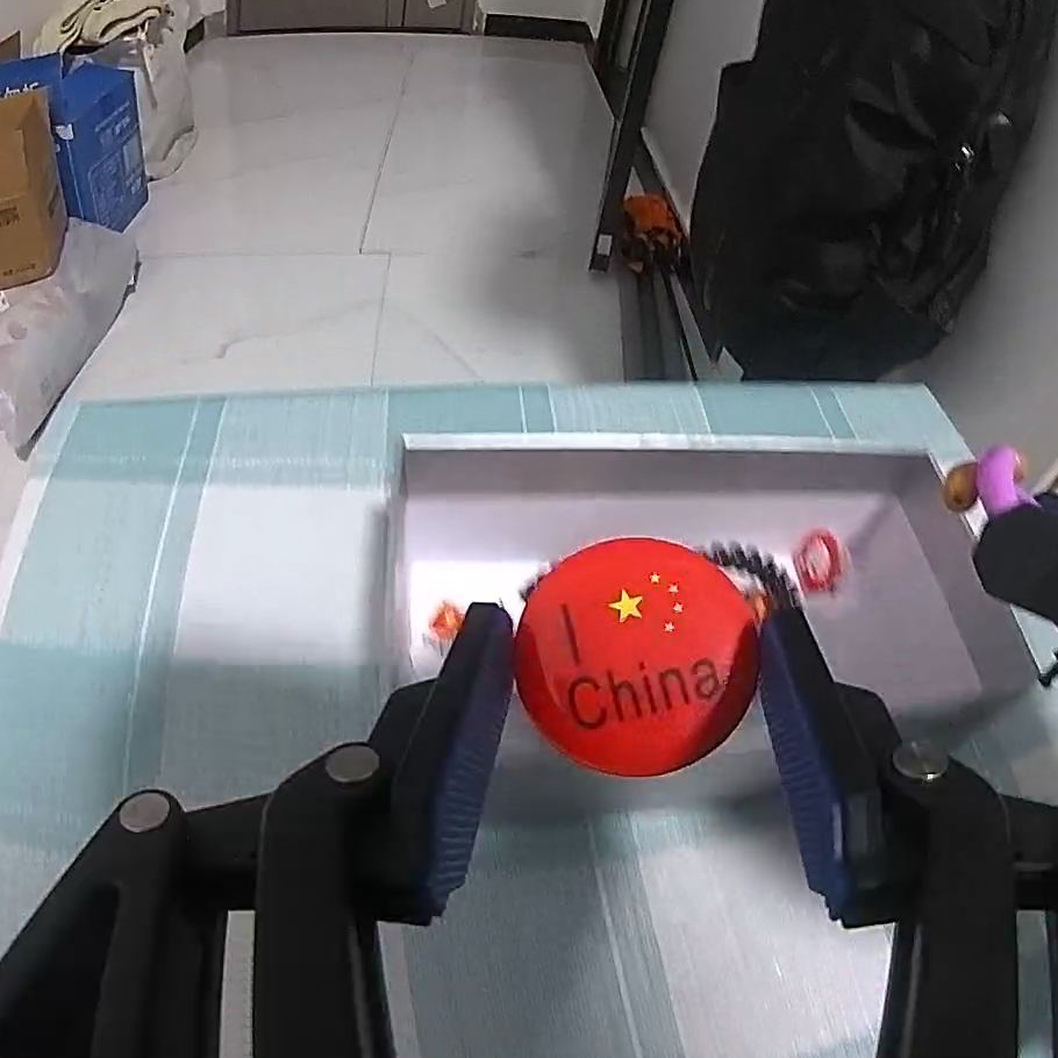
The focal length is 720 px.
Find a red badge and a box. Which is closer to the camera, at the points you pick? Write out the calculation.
Red badge: at (635, 638), depth: about 11.8 cm
Box: at (93, 98), depth: about 79.7 cm
Compare the depths: 11.8 < 79.7
Closer to the camera: red badge
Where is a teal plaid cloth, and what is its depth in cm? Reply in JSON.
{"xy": [629, 991], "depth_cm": 15.9}
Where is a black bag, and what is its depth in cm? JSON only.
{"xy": [867, 141], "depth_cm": 41.4}
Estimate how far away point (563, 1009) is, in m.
0.15
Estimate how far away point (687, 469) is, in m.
0.23
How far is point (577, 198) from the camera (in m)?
1.34
